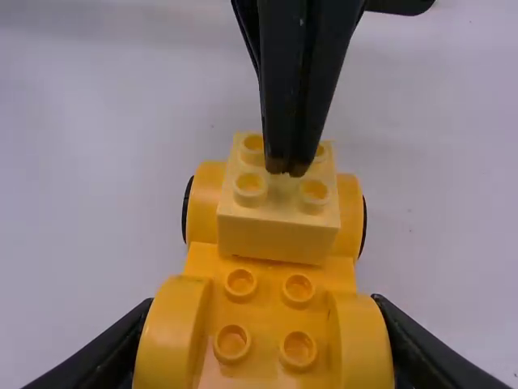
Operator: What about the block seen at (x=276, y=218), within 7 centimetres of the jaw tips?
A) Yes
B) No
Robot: A
